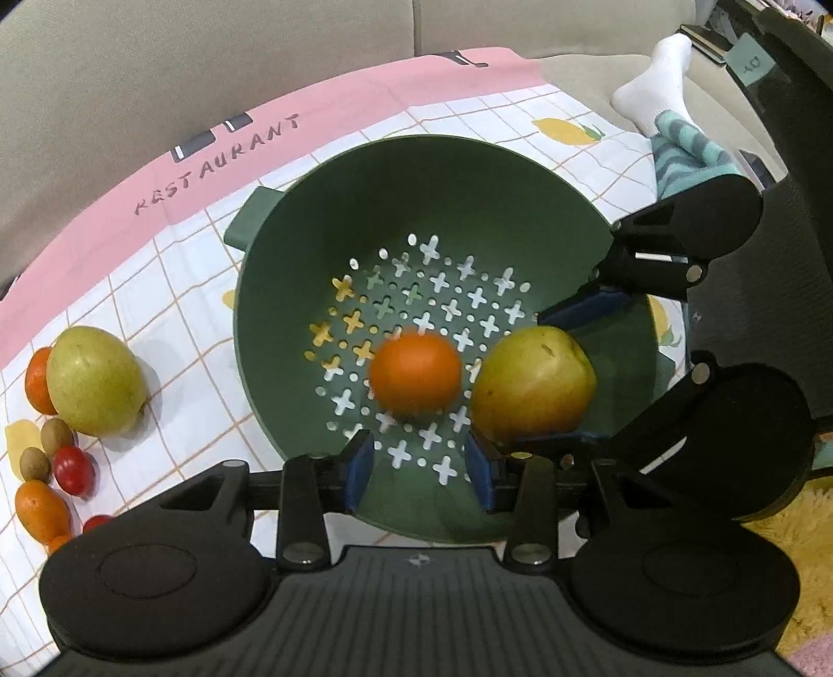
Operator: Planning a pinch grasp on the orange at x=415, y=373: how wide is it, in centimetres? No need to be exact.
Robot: 4 centimetres
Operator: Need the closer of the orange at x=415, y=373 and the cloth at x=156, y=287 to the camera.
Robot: the orange
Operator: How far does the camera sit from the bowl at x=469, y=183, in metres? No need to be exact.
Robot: 0.21 metres
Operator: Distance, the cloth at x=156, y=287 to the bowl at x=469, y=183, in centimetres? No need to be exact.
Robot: 22 centimetres
